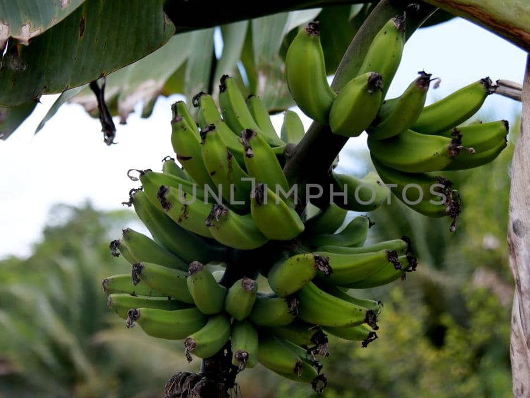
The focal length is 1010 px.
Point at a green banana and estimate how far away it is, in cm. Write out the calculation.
Position in the image: (308, 73)
Edge pixels: (303, 27), (317, 121)
Size in the image = sqrt((317 - 303)**2 + (121 - 27)**2) = 95 px
Physical size ~ 12.3 cm
Distance from the camera = focal length * physical size / size in the image = 1010 * 12.3 / 95 = 130.8 cm
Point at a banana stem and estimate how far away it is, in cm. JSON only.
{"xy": [519, 21], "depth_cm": 127.7}
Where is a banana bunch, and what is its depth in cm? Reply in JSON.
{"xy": [281, 229], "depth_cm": 126.4}
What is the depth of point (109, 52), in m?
1.43
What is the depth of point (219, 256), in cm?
137.9
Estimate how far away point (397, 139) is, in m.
1.35
